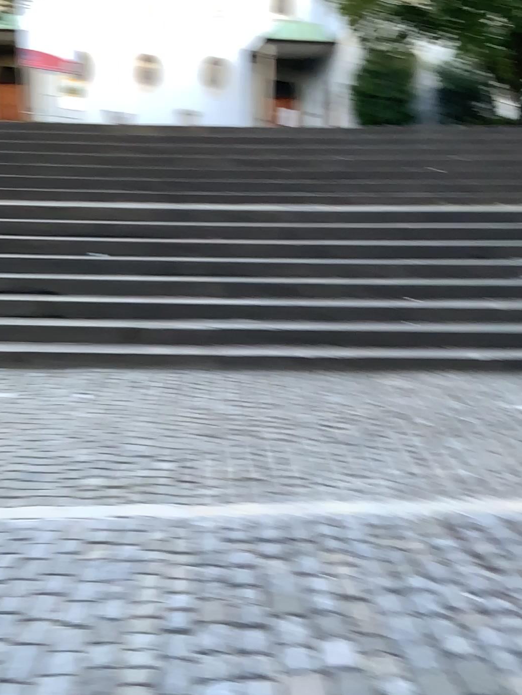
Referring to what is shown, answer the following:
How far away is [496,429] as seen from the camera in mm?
4694

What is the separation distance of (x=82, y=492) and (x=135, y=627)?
4.29 feet

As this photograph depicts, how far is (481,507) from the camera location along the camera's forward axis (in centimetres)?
360

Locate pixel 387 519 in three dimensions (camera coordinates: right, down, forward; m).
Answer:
(0.54, 0.74, 3.44)

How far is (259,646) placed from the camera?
2.38 metres

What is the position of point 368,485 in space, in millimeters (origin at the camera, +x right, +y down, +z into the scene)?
(518, 669, 3867)

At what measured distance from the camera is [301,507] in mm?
3556

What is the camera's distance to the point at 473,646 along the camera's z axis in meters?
2.42

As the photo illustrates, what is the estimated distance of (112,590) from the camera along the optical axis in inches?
108

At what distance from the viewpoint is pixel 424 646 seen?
7.89 feet

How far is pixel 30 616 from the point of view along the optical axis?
99.4 inches

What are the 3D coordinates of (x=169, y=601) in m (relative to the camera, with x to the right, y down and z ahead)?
(-0.31, 0.85, 2.66)

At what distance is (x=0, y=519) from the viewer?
11.0 feet
